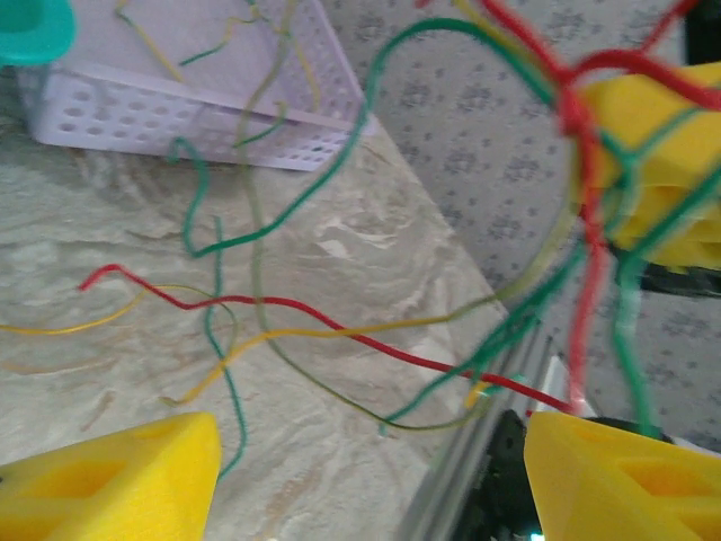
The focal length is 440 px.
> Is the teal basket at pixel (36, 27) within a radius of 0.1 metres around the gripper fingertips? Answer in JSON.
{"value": false}
